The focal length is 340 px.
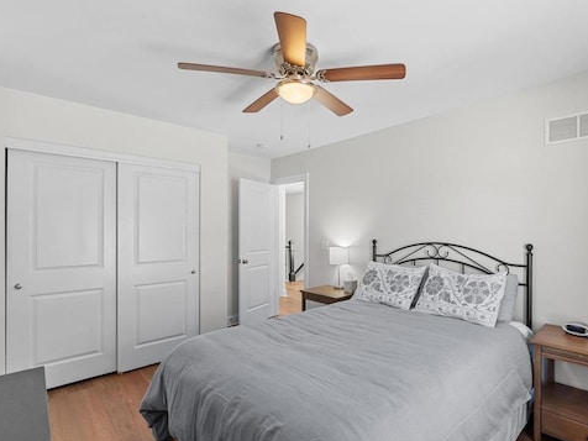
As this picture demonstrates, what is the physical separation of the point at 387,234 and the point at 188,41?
2586mm

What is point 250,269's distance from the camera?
4.71 metres

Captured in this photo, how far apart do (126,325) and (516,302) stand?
3602mm

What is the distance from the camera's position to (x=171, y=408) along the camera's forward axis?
79.4 inches

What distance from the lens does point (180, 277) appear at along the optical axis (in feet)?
12.7

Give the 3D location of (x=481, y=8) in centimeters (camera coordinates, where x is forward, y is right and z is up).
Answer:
(165, 97, 109)

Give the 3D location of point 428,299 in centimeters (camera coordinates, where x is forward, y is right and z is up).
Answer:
(267, 111, -65)

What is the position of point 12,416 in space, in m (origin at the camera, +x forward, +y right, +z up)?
(0.99, -0.75, -0.53)

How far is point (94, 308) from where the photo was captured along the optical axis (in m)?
3.37

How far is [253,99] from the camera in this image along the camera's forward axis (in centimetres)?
300

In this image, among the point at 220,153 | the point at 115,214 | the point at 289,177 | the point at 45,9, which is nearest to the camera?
the point at 45,9

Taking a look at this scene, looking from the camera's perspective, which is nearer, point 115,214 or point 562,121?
point 562,121

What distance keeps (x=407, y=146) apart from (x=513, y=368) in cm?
229

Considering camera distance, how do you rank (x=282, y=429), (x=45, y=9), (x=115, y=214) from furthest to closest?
(x=115, y=214) > (x=45, y=9) > (x=282, y=429)

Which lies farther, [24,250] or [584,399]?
[24,250]

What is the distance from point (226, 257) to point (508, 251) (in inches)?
120

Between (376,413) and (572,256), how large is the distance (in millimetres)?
2035

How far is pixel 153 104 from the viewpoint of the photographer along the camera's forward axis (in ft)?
10.5

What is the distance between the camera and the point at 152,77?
2.64 metres

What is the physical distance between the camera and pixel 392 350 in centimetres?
189

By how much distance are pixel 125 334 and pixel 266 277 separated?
76.8 inches

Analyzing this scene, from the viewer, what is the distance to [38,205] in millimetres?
3133
